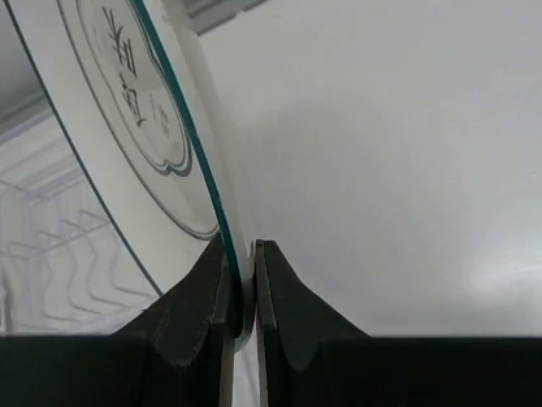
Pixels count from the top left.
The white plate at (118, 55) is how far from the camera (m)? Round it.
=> 0.19m.
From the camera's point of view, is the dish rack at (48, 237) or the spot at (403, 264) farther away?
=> The dish rack at (48, 237).
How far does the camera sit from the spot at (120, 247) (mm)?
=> 545mm.
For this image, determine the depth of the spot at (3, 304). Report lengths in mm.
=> 598mm.
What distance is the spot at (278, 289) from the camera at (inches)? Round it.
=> 4in.
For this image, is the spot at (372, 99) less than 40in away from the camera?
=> Yep.
